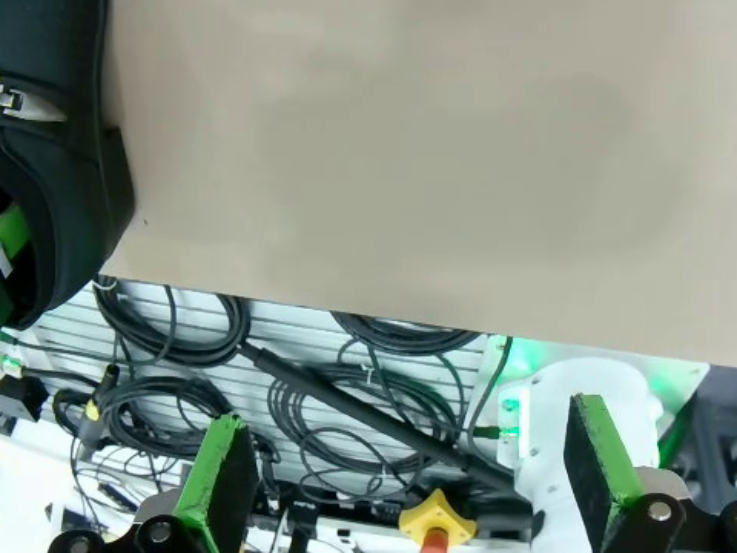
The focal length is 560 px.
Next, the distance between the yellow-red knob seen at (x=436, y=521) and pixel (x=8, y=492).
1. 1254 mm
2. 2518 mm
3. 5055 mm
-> 2
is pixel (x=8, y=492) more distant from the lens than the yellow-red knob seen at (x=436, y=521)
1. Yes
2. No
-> 1
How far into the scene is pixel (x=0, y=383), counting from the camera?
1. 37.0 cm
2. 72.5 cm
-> 2
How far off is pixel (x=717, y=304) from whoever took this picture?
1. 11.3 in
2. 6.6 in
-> 1
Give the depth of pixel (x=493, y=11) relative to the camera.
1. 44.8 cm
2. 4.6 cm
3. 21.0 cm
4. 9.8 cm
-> 3
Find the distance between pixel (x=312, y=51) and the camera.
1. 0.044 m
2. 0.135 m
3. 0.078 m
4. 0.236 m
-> 4
